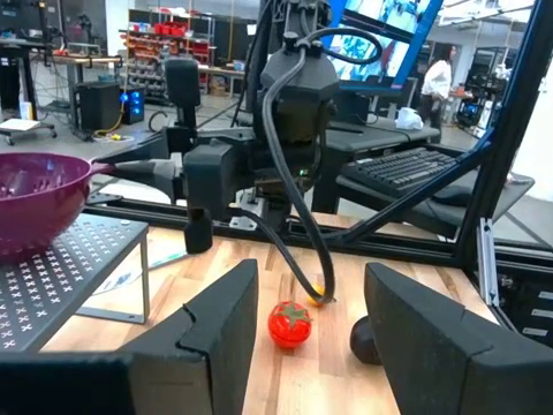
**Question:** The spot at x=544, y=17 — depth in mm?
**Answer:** 525 millimetres.

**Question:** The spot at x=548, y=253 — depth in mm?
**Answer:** 748 millimetres.

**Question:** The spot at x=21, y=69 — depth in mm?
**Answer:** 3416 millimetres.

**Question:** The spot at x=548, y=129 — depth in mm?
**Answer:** 3595 millimetres.

